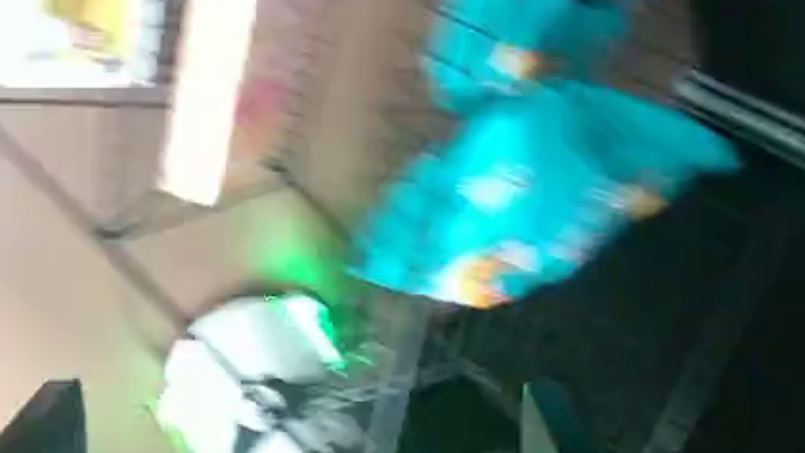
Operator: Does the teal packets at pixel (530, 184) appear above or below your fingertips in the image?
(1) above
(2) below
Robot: (1)
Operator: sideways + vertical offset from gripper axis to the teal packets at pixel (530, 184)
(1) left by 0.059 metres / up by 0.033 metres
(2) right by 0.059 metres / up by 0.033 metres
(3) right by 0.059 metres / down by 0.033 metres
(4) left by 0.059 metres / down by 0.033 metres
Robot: (2)
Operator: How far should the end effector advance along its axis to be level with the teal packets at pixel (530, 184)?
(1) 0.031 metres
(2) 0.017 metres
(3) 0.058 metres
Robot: (3)
